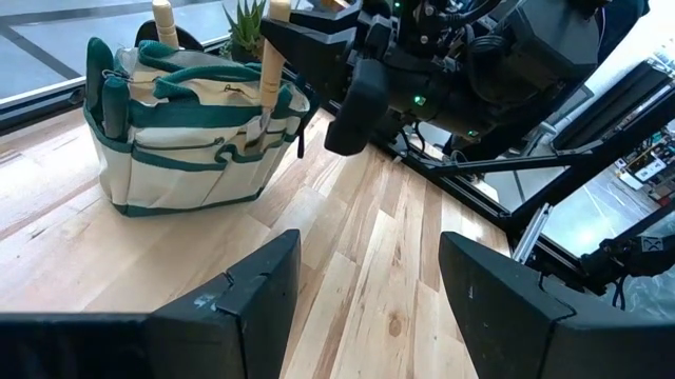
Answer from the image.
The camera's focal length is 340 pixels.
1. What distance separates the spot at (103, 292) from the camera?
The camera is 11.6 inches from the spot at (103, 292).
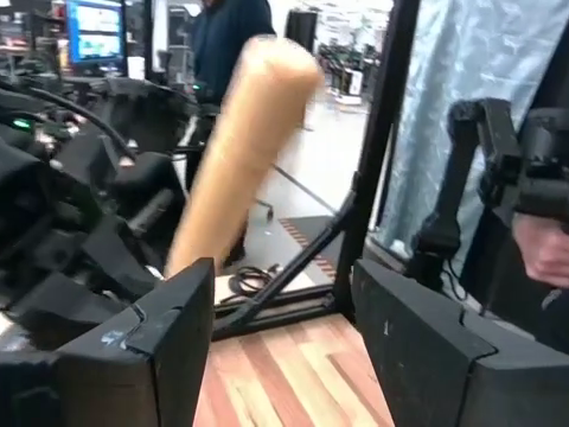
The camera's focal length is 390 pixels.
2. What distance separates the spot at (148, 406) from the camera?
The camera is 2.2 inches from the spot at (148, 406).
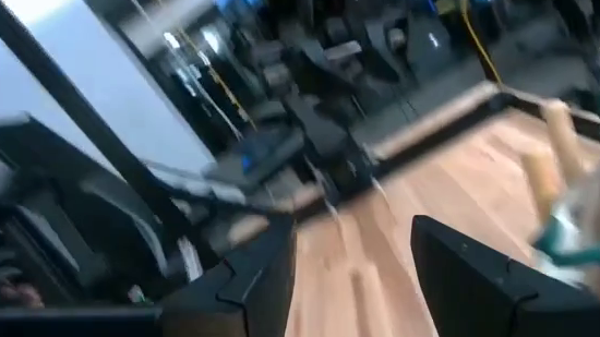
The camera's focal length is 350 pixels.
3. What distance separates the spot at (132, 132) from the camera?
The camera is 134.5 inches from the spot at (132, 132).
